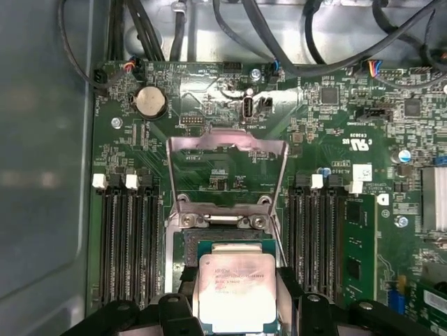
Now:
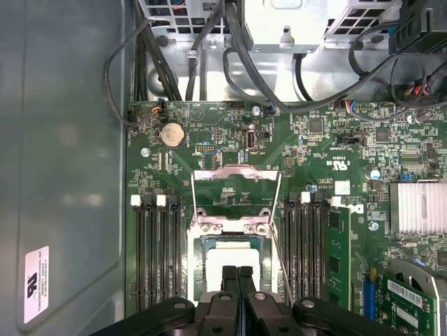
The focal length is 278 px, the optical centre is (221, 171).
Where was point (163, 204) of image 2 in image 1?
[135, 187]
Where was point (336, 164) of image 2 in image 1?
[354, 143]
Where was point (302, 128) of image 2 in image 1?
[312, 97]
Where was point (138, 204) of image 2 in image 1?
[103, 186]
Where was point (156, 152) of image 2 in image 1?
[131, 123]
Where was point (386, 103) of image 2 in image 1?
[418, 68]
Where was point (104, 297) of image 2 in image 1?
[49, 306]
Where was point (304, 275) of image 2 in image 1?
[313, 282]
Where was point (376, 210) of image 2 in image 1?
[405, 201]
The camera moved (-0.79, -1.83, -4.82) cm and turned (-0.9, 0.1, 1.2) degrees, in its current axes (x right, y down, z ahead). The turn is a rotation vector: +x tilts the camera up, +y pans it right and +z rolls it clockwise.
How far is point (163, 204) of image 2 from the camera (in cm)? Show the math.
Match in image 1: (135, 187)
Lens distortion: small
Corrected for the turn = (135, 187) rotated by (0.9, -0.1, -1.2) degrees = (135, 184)
Shift in x = 135 - 163 = -28 px
Pixels from centre = 135 - 221 = -86 px
Depth = (focal length * move right - pixels from centre * move ahead) / shift = (278 * (-0.79) - (-86) * (-4.82)) / (-28) = (-219.62 - 414.52) / (-28) = -634.14 / (-28) = 22.6 cm
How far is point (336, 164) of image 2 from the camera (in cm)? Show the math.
Match in image 1: (354, 143)
Lens distortion: small
Corrected for the turn = (354, 143) rotated by (0.9, -0.1, -1.2) degrees = (353, 136)
Shift in y = 136 - 164 = -28 px
Pixels from centre = 136 - 171 = -35 px
Depth = (focal length * move down - pixels from centre * move ahead) / shift = (278 * (-1.83) - (-35) * (-4.82)) / (-28) = (-508.74 - 168.7) / (-28) = -677.44 / (-28) = 24.2 cm
